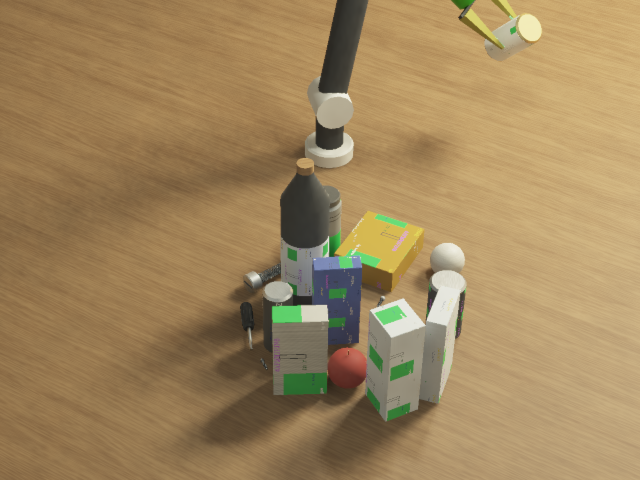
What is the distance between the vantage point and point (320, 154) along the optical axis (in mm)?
2611

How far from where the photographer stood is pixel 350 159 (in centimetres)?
264.5

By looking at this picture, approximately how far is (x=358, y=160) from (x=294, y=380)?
2.296 feet

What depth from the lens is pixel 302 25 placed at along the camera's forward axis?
3.091m

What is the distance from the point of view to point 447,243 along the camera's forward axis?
2.344m

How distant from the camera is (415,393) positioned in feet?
6.798

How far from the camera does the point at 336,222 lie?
234.4cm

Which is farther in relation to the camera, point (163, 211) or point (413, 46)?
point (413, 46)

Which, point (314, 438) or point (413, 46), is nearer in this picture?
point (314, 438)

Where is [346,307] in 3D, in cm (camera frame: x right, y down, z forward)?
(4.7, 11.9, 216.4)

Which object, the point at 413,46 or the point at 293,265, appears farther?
the point at 413,46

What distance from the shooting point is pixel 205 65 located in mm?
2940

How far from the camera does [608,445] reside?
2047 millimetres

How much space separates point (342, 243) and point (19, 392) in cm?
66.3

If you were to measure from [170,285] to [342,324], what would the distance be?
1.188 ft

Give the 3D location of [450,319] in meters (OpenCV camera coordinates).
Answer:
(0.214, 0.131, 2.019)

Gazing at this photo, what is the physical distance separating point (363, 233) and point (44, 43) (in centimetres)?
108.7
